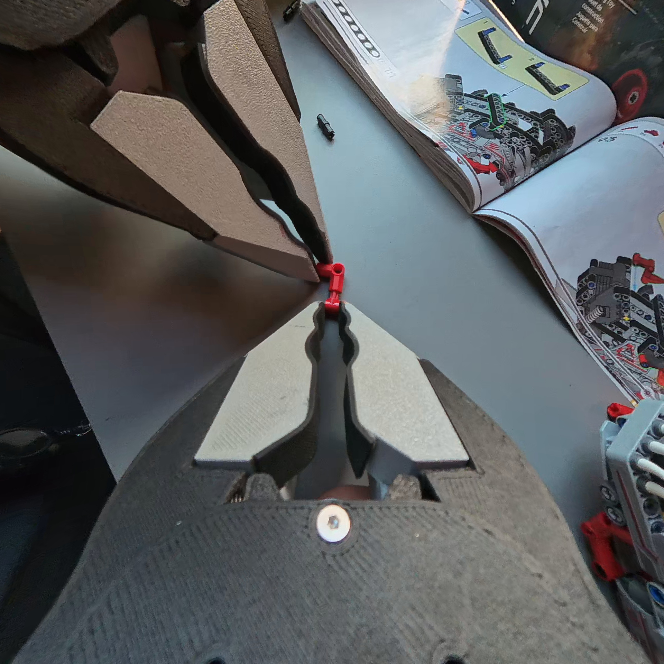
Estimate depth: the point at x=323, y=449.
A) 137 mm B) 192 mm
A
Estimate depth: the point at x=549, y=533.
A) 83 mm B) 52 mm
B
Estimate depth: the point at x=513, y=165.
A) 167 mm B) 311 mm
A
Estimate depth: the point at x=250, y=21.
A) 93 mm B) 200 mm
A
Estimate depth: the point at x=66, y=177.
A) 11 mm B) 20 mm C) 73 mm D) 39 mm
C
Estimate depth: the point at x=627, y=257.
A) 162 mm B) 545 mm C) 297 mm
A
